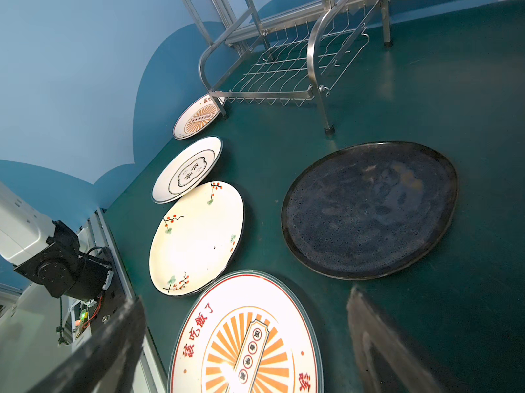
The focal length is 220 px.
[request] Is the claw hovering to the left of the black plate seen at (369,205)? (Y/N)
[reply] Y
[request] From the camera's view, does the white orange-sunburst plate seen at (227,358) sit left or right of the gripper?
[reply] left
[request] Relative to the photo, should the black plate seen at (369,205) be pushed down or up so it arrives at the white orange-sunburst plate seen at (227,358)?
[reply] down
